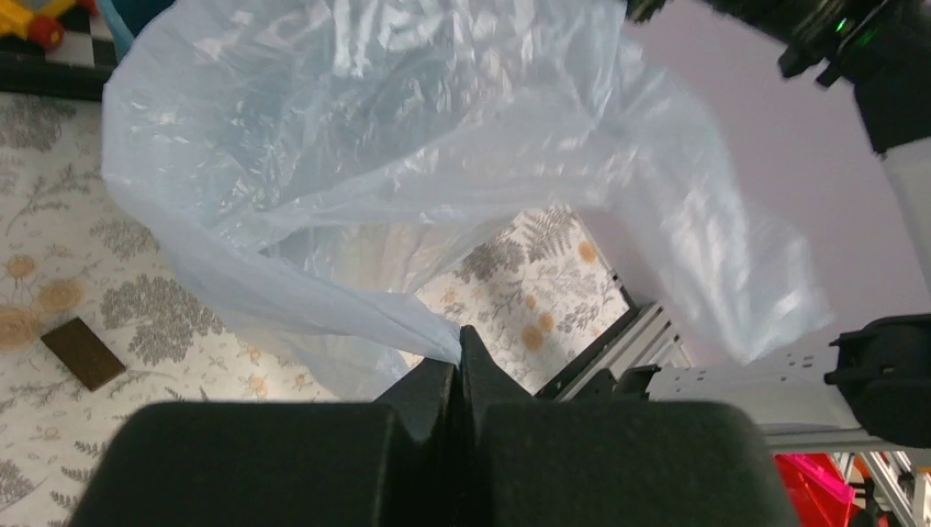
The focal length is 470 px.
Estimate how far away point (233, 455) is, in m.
0.032
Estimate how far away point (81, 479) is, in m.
0.378
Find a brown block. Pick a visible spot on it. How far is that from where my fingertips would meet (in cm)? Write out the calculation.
Where the fingertips would meet: pixel (460, 328), depth ≈ 14.9 cm
Brown block: pixel (73, 340), depth ≈ 39.5 cm
Ahead = object depth - fingertip depth = 39.5 - 14.9 = 24.6 cm
Right of the fingertips ≈ -33.2 cm
Down from the fingertips ≈ 4.2 cm
Distance = √(ahead² + right² + down²) = √(24.6² + (-33.2)² + 4.2²) = 41.5 cm
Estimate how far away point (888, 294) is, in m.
0.635
